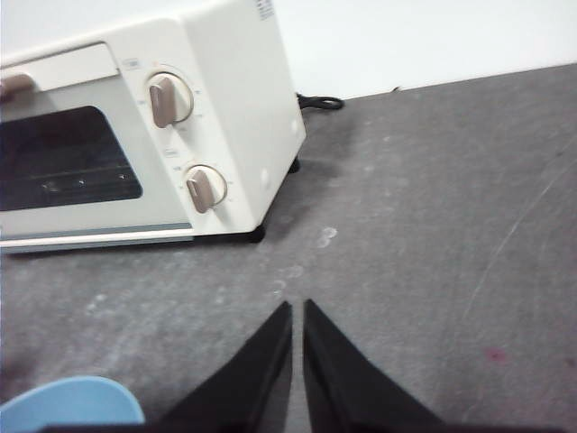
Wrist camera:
the spot at pixel <389, 97> compared to the blue bowl near <68, 400>, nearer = the blue bowl near <68, 400>
the spot at pixel <275, 170> or the spot at pixel <97, 319> in front = the spot at pixel <97, 319>
dist the blue bowl near <68, 400> to the spot at pixel <389, 97> = 0.594 m
the spot at pixel <317, 409> / the spot at pixel <294, 297> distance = 0.222 m
spatial distance the spot at pixel <275, 170> to the spot at pixel <97, 319> = 0.208 m
the spot at pixel <143, 381>–the spot at pixel <441, 238> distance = 0.249 m
